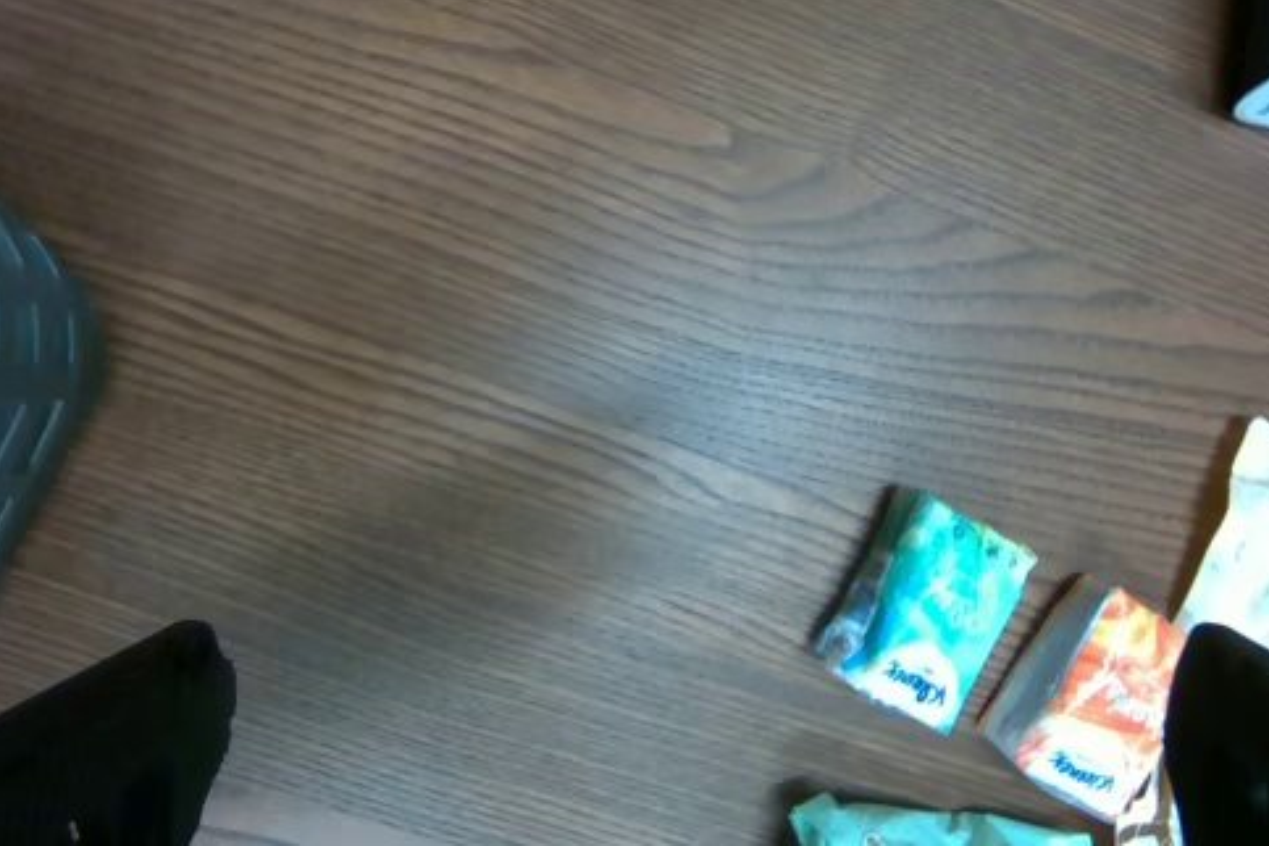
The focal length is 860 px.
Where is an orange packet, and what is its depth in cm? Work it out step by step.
Pixel: (1073, 718)
Endpoints: (1039, 785), (1154, 612)
Apparent size = sqrt((1154 - 1039)**2 + (785 - 612)**2) = 208 px
Actual size ~ 7.6 cm
Distance = focal length * actual size / apparent size = 860 * 7.6 / 208 = 31.4 cm
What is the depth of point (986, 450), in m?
0.336
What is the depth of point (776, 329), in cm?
32.7
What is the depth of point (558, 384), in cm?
31.5
